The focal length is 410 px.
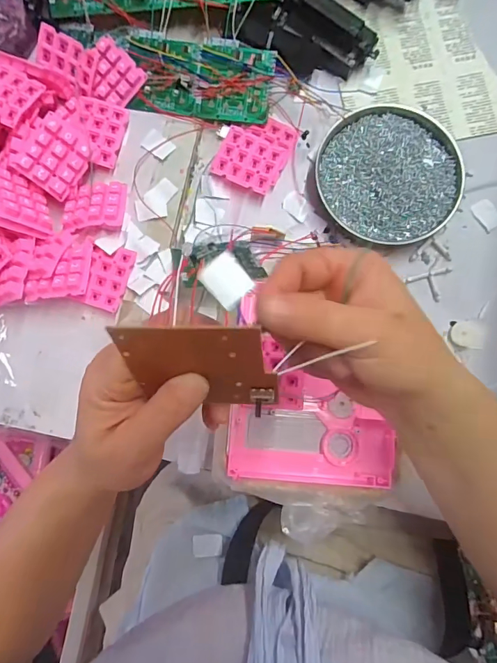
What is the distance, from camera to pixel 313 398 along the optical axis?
13.68 inches

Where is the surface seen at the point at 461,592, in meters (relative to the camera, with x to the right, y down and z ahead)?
(0.208, 0.255, 0.400)

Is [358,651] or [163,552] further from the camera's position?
[163,552]

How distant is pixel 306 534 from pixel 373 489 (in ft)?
0.215

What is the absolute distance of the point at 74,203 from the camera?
38.0 cm

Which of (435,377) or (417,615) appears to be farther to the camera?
(417,615)

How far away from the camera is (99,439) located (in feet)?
0.700

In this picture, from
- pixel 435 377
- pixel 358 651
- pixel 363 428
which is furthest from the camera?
pixel 363 428

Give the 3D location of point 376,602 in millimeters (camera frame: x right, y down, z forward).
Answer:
(114, 240, 363)

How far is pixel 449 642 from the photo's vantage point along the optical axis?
1.283ft

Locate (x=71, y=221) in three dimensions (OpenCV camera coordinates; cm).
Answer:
(-16.2, -10.0, 37.3)

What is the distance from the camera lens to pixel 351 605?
34.3 cm

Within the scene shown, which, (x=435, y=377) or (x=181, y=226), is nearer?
(x=435, y=377)

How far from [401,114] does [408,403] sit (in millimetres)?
306

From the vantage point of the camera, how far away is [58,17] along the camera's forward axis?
0.396 metres

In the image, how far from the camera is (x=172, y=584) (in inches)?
15.74

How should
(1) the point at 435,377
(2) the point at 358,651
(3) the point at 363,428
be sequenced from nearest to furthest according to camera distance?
(1) the point at 435,377 < (2) the point at 358,651 < (3) the point at 363,428

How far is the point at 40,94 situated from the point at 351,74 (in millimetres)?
301

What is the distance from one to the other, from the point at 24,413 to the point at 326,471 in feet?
0.902

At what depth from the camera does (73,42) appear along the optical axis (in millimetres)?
382

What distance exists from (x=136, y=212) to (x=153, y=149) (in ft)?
0.219

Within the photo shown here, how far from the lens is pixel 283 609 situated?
28.8 cm

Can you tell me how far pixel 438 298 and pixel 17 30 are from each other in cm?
45.2
